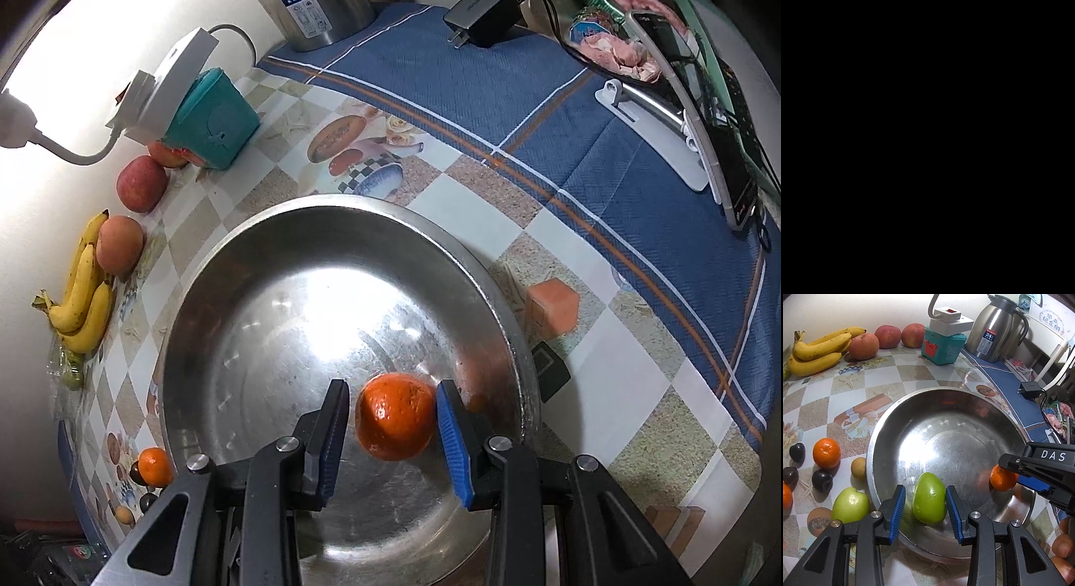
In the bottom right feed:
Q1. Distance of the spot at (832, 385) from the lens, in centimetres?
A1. ~20.1 cm.

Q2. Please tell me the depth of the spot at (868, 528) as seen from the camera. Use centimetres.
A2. ~6.0 cm.

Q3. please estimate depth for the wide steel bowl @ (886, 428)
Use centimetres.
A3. ~15.2 cm.

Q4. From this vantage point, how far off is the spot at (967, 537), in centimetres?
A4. ~5.8 cm.

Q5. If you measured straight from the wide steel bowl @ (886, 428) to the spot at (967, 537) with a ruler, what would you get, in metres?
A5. ~0.134 m.

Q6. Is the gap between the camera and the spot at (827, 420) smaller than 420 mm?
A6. Yes.

